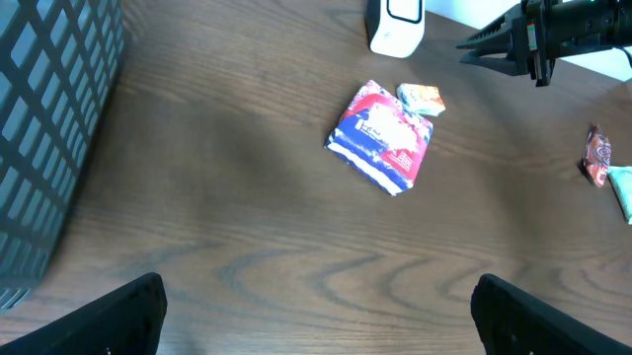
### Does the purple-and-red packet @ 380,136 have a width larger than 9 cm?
Yes.

